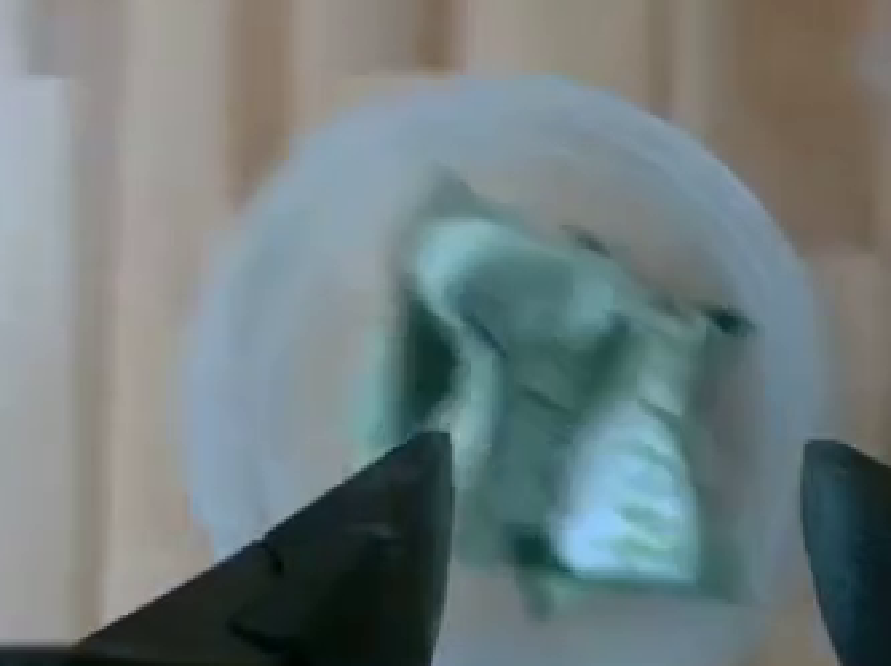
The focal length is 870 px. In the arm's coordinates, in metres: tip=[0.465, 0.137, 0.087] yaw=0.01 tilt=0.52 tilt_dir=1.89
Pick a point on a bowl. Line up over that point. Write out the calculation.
Bowl: pixel (276, 327)
Going straight down, the gripper lands at: (660, 482)
Error right in the image ≈ -0.093 m
Error up in the image ≈ 0.036 m
Image right, in the arm's axes = (cos(yaw), sin(yaw)) = (cos(0.01), sin(0.01)) = (1.000, 0.010)
Image up, in the arm's axes = (-sin(yaw), cos(yaw)) = (-0.010, 1.000)
Move = error right × image right + error up × image up = -0.093 × (1.000, 0.010) + 0.036 × (-0.010, 1.000) = (-0.093, 0.035) m
New position = tip + move = (0.465, 0.137) + (-0.093, 0.035) = (0.372, 0.172) m
Distance to move = √((-0.093)² + 0.035²) = 0.099 m
Lined up already (within 0.02 m)? 0.099 ≥ 0.02, so no
